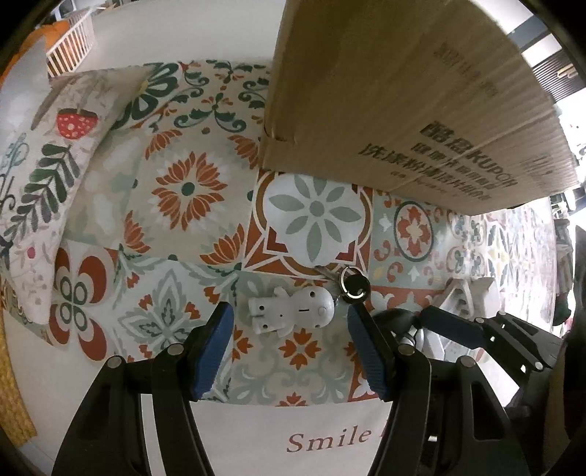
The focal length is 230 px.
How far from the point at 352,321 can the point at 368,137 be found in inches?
3.68

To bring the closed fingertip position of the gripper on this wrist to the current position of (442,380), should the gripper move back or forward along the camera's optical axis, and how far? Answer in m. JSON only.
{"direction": "back", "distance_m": 0.072}

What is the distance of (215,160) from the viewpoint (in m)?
0.147

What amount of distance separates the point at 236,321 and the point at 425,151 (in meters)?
0.154

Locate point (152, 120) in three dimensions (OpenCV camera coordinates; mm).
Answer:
(-115, -107, 139)

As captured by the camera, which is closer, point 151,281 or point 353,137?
point 353,137

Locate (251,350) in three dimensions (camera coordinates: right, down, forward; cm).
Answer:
(-2.6, 6.8, 14.0)

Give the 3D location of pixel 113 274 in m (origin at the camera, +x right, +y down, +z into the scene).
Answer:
(-0.127, 0.018, 0.124)

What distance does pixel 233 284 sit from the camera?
0.465 feet

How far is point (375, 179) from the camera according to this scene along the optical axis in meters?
0.147

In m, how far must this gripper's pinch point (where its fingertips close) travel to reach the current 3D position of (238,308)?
0.035

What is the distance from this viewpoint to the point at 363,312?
0.102 meters

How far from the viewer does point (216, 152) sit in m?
0.148

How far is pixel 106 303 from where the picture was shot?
120mm

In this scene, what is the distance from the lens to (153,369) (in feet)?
0.201

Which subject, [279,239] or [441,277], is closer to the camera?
[279,239]

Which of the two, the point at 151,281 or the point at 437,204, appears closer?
the point at 151,281

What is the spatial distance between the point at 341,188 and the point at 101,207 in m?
0.188

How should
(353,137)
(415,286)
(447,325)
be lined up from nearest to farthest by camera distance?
(353,137), (447,325), (415,286)

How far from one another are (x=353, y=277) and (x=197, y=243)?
10.9 cm

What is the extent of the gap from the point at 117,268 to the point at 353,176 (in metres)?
0.180

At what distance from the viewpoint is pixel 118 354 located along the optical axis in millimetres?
118

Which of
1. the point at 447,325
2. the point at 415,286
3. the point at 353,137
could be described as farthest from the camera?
the point at 415,286

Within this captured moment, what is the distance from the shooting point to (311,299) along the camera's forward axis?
0.125 m

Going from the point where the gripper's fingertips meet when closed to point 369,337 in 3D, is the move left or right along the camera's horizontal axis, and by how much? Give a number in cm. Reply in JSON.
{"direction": "right", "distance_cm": 3.3}

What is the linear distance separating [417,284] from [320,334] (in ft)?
0.315

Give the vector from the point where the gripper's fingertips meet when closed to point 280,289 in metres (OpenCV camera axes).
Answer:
(-0.006, -0.010, 0.006)
